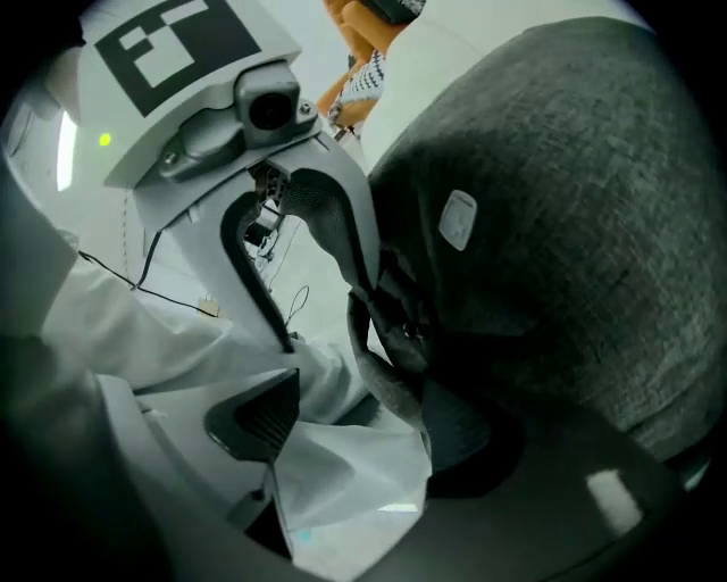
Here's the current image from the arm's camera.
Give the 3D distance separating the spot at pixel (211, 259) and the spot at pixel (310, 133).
approximately 4.1 inches
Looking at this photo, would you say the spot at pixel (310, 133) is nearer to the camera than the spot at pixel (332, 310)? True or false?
true
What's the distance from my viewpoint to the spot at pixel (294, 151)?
approximately 3.6 inches
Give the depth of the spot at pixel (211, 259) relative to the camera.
approximately 3.1 inches
